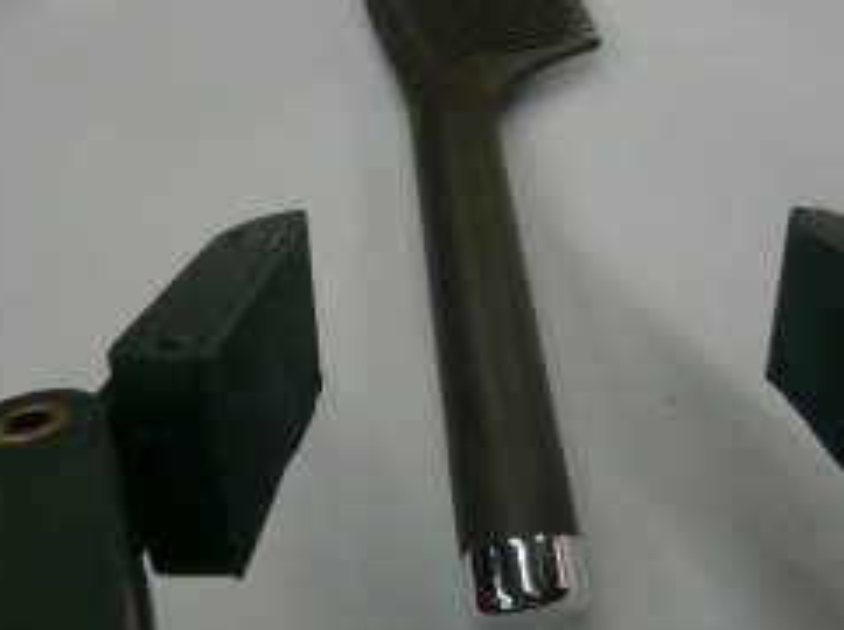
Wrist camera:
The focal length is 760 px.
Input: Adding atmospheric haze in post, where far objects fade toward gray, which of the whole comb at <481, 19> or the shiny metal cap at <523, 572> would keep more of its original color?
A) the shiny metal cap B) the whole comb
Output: A) the shiny metal cap
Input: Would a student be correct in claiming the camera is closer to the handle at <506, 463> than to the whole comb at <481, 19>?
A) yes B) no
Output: A) yes
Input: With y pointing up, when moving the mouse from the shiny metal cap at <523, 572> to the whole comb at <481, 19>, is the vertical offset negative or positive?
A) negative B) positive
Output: B) positive
